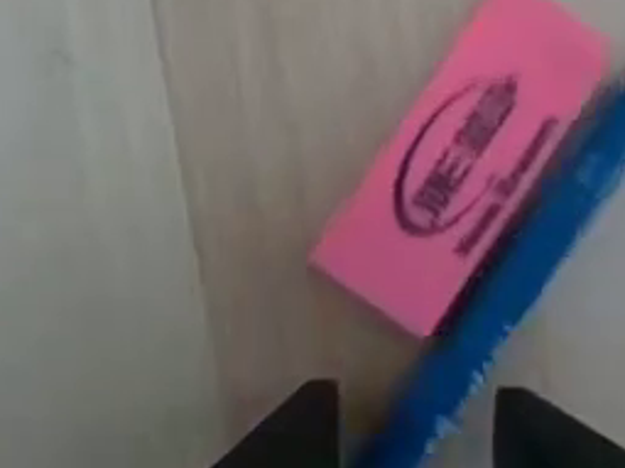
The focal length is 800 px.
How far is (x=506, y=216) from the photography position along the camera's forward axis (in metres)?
0.107

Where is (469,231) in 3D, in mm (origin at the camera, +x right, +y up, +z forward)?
(21, 0, 106)

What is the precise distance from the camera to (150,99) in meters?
0.111

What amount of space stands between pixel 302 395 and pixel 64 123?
49 mm

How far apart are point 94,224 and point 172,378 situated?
24 millimetres

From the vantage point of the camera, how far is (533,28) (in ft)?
0.358

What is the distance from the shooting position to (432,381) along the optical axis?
105 millimetres

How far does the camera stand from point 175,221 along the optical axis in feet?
0.361

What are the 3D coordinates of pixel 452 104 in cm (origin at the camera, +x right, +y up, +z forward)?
(1.9, 1.7, 10.7)

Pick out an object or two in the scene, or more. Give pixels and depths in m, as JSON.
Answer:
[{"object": "pink eraser", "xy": [454, 182], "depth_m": 0.106}, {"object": "short blue stick", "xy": [506, 312], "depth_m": 0.104}]

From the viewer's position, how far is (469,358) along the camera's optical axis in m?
0.104

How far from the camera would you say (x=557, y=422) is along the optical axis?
0.087m

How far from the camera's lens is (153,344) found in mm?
109
